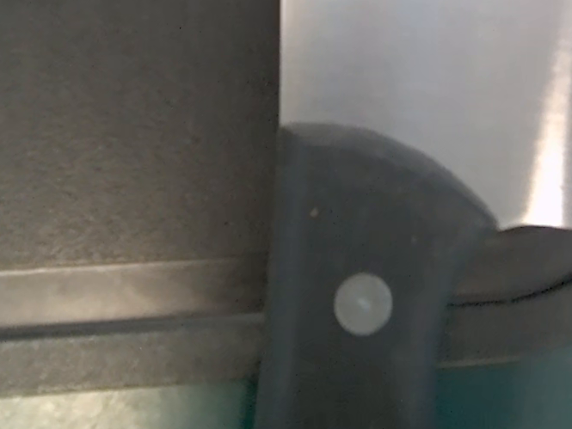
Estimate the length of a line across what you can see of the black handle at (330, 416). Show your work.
Real size ~ 2.6 cm
Edge pixels: (256, 409), (435, 427)
Size in pixels = sqrt((435 - 256)**2 + (427 - 409)**2) = 180 px
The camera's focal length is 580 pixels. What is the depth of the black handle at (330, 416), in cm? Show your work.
Depth = focal length * real size / size in pixels = 580 * 2.6 / 180 = 8.4 cm
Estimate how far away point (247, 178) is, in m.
0.095
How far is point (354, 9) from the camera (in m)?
0.091
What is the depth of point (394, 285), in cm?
8.5
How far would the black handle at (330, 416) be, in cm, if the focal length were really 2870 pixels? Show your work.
Depth = focal length * real size / size in pixels = 2870 * 2.6 / 180 = 41.5 cm
